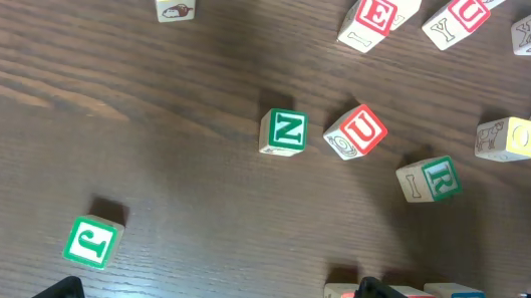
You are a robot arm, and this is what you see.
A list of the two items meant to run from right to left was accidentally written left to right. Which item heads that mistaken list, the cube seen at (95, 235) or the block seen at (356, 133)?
The cube

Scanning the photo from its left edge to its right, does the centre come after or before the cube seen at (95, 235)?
After

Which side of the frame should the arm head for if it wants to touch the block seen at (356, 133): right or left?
Right

